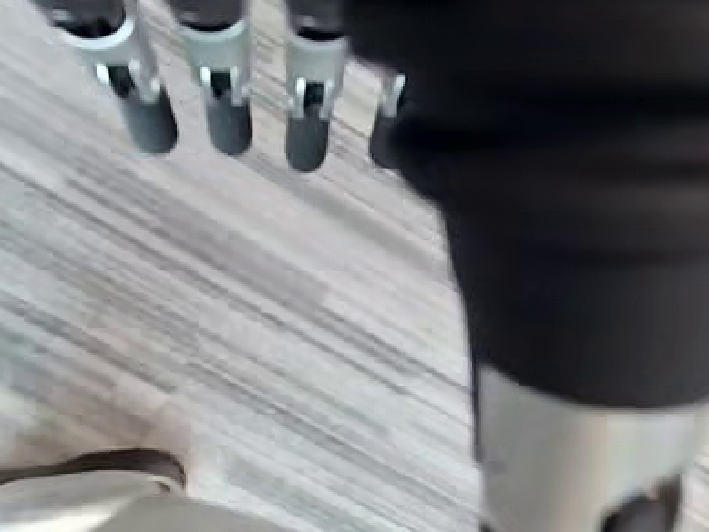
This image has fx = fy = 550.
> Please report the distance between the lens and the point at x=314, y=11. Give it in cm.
Maybe 12.7 cm.
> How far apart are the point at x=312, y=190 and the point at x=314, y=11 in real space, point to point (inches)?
It comes to 19.4 in.
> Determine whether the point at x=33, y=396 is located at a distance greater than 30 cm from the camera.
Yes
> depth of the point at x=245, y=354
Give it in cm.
It's about 56.2 cm away.
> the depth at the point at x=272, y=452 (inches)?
22.0 in from the camera.
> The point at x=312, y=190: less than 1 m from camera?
Yes
